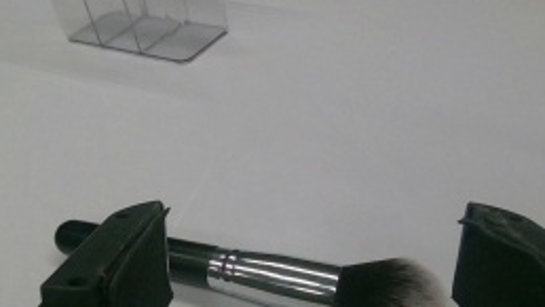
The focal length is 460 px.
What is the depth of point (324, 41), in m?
0.330
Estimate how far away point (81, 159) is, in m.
0.257
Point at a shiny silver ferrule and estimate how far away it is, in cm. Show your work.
Pixel: (288, 282)
Opposite edges: (207, 270), (334, 292)
Size in pixels = √((334 - 207)² + (292 - 270)²) = 129 px
Real size ≈ 4.9 cm
Depth = focal length × real size / size in pixels = 460 × 4.9 / 129 = 17.5 cm
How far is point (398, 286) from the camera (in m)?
0.150
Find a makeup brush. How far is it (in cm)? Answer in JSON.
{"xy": [381, 297], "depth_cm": 15.1}
